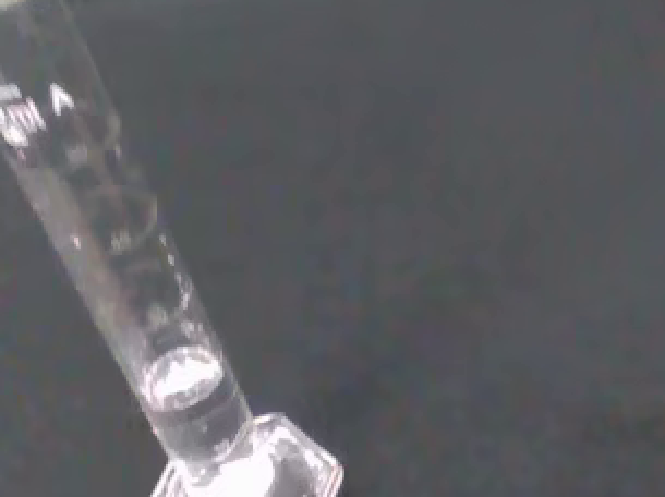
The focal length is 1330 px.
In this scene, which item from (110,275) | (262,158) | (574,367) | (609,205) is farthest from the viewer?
(262,158)

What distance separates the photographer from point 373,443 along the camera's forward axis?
41.4 centimetres

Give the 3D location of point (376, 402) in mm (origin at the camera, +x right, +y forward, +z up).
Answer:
(14, 426, -49)

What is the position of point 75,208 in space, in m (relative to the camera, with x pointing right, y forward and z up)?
(-0.057, 0.305, 0.009)

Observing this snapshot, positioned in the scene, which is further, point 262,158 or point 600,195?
point 262,158

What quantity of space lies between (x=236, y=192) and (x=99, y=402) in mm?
102

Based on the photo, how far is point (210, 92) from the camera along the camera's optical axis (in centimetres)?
56.0

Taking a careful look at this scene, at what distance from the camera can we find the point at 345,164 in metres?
0.510

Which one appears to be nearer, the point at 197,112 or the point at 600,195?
the point at 600,195

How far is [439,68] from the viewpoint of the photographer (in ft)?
1.770

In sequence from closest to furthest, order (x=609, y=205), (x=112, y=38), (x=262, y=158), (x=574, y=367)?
1. (x=574, y=367)
2. (x=609, y=205)
3. (x=262, y=158)
4. (x=112, y=38)

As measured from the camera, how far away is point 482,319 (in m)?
0.439

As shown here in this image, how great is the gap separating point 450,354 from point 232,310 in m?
0.083

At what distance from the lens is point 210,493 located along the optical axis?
387mm

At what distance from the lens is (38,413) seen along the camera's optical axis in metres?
0.455

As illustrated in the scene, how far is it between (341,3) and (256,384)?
21.2cm

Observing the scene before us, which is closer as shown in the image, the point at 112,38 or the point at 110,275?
the point at 110,275

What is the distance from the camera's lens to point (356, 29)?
571 mm

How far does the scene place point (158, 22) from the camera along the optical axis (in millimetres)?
605

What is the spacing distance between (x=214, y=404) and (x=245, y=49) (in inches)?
9.86

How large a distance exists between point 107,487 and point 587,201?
0.619ft

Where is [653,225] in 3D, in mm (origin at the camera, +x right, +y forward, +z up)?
(110, 452, 8)

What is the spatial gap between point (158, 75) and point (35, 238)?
0.326 feet
